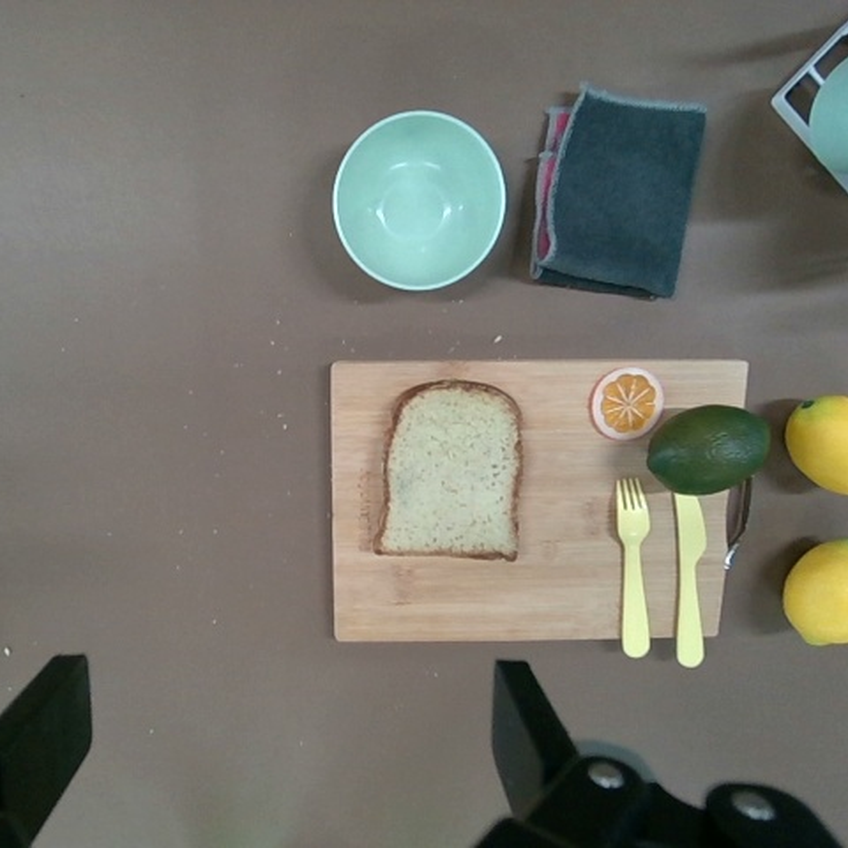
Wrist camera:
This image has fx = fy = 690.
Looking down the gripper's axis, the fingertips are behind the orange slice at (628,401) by 377 millimetres.
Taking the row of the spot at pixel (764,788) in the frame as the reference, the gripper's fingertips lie above it.
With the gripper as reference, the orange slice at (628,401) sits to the right.
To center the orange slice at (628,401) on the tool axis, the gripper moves 238 millimetres right and 36 millimetres up.
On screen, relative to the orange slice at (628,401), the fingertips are lower.
